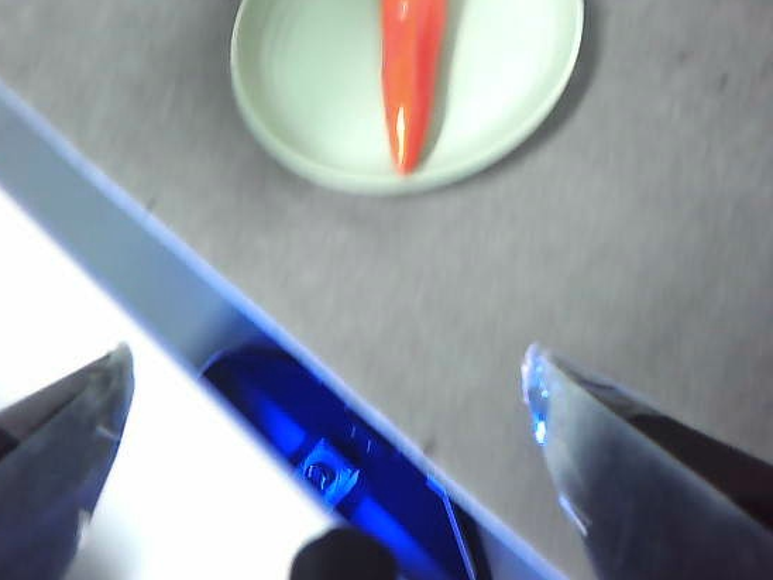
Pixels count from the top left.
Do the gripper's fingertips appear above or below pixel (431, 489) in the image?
above
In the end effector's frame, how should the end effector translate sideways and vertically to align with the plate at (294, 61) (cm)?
left by 2.3 centimeters / up by 3.3 centimeters
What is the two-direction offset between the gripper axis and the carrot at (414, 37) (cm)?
right by 4.5 centimeters / up by 5.0 centimeters
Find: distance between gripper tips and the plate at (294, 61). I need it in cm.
29.8 centimeters
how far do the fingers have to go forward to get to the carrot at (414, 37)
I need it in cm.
24.5 centimeters
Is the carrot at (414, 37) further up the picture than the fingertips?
yes
